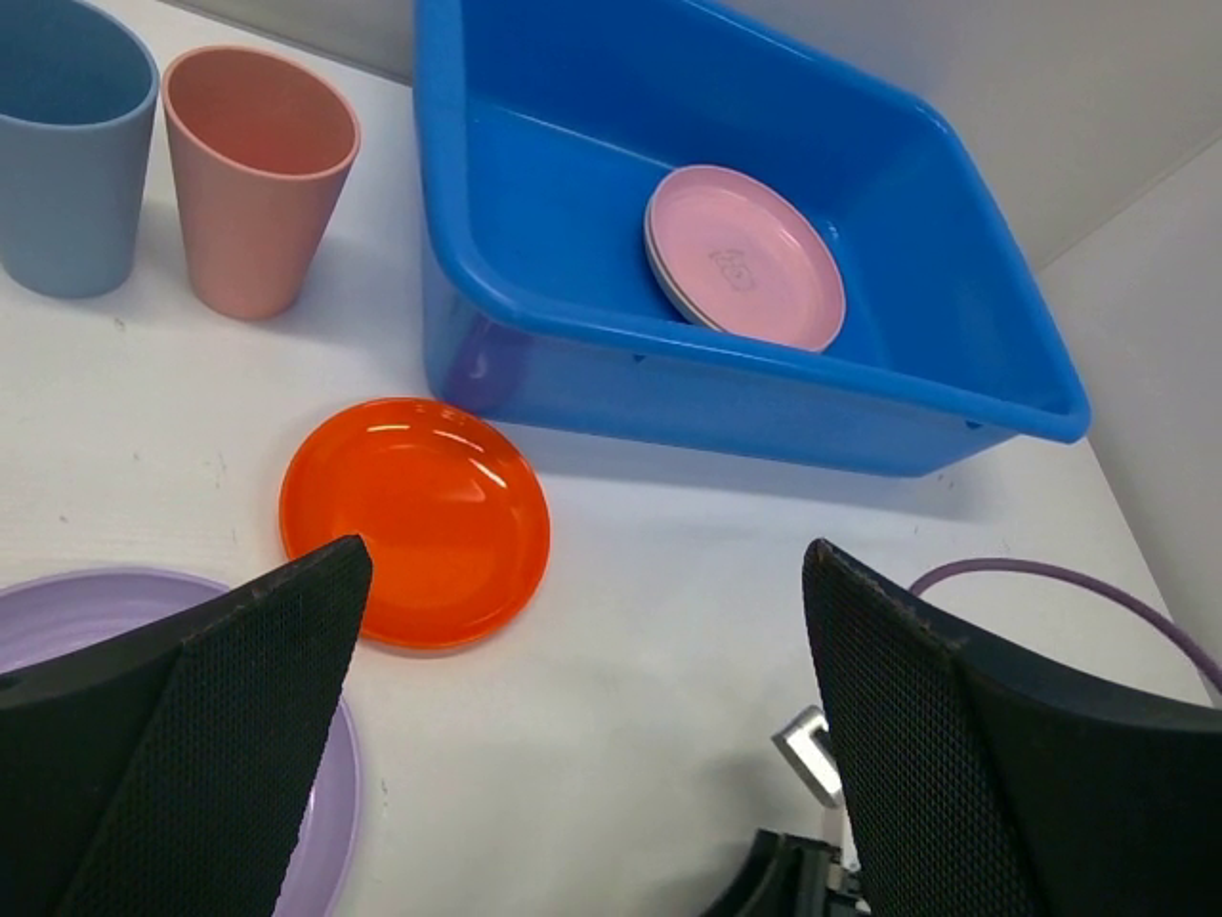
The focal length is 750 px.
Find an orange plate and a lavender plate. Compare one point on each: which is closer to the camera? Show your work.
Orange plate: at (443, 501), depth ≈ 43.6 cm
Lavender plate: at (52, 616), depth ≈ 32.4 cm
Comparison: 32.4 < 43.6
Closer to the camera: lavender plate
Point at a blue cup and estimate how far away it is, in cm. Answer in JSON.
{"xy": [79, 77], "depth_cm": 35.0}
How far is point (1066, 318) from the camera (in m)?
0.933
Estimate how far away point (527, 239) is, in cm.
57.4
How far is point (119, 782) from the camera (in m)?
0.074
